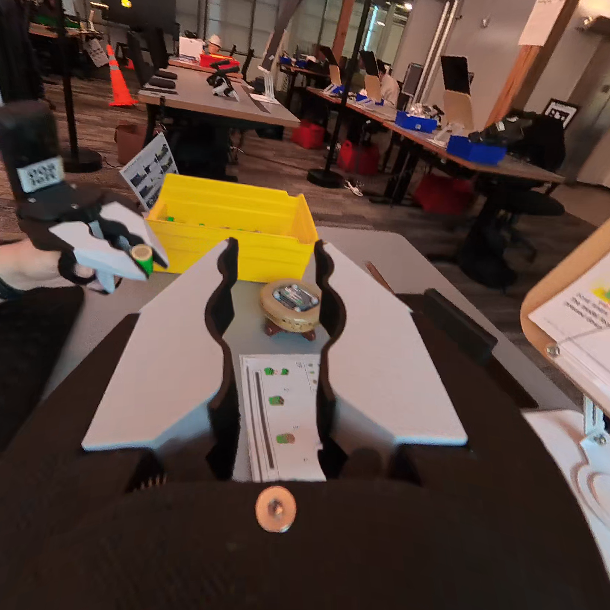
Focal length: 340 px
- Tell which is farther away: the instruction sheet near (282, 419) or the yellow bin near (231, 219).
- the yellow bin
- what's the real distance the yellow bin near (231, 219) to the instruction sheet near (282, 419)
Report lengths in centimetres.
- 45.6 cm
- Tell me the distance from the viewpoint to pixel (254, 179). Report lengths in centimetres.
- 311.4 cm
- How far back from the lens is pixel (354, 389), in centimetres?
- 7.6 cm
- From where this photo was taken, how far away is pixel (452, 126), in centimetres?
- 237.3 cm
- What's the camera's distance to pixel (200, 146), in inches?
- 74.4 in
